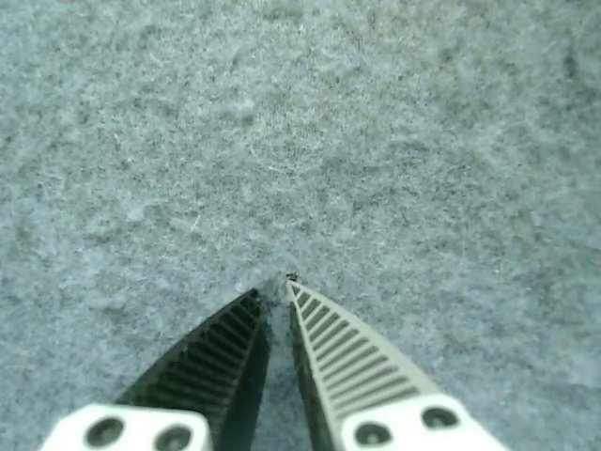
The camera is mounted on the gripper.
- Who's closer to the camera, point 308,380 or point 172,135?
- point 308,380
- I want to know how far point 191,101 is from the camera.
- 6 in
- Point 172,135 from point 256,129, distance?
- 1 in
- Can you tell how far point 302,437 is from the camera?
- 5 in
- Estimate how far from the lens point 20,306 is.
- 5 in
- Give an estimate of the distance between point 308,380 and point 302,437.
- 2 in
- Range to point 256,129?
- 5 in
